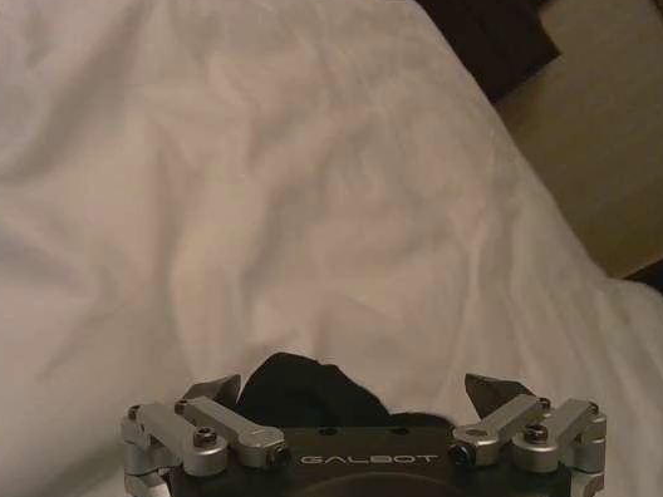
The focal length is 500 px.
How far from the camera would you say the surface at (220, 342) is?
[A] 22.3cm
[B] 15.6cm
A
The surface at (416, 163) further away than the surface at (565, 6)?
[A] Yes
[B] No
B
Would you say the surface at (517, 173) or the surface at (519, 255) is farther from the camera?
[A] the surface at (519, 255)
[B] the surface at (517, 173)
B
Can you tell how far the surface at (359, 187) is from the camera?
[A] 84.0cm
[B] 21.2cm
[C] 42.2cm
C
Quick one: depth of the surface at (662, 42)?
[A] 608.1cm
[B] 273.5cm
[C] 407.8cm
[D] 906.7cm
B
